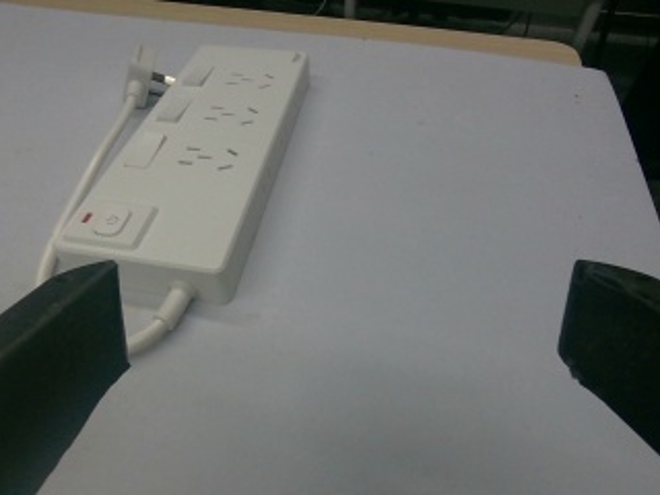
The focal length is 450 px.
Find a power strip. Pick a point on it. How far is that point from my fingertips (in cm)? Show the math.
Where the fingertips would meet: pixel (333, 273), depth ~ 11.2 cm
Power strip: pixel (166, 217), depth ~ 22.1 cm
Forward = object depth - fingertip depth = 22.1 - 11.2 = 10.9 cm
Right of the fingertips ~ -7.4 cm
Down from the fingertips ~ -2.1 cm
Distance = sqrt(forward**2 + right**2 + down**2) = sqrt(10.9**2 + (-7.4)**2 + (-2.1)**2) = 13.3 cm
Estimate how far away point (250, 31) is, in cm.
41.9
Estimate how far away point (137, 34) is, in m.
0.423
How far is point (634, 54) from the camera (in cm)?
180.7
